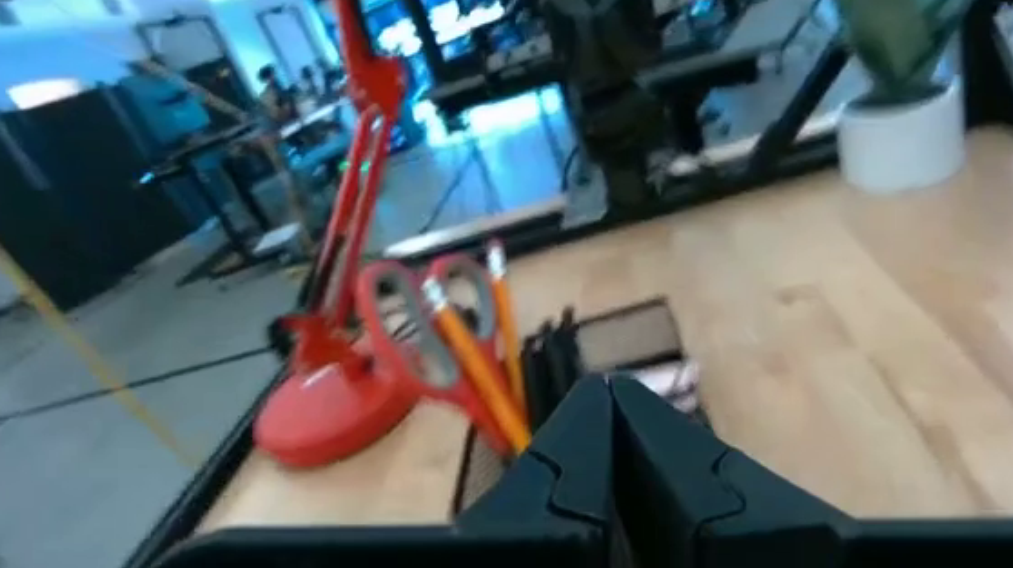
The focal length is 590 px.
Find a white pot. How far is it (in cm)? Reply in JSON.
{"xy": [903, 140], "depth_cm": 49.6}
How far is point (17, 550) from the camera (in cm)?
201.6
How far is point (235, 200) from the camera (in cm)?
409.1
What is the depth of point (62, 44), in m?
4.167
